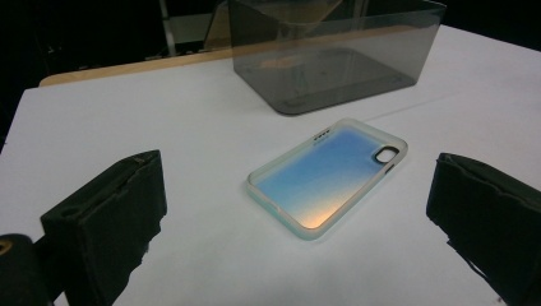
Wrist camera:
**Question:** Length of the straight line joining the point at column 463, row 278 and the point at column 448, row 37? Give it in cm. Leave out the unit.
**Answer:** 57

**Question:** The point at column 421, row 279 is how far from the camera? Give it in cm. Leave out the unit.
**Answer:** 17

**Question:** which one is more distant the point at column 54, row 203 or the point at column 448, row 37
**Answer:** point at column 448, row 37

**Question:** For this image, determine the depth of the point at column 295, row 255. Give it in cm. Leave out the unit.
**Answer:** 18

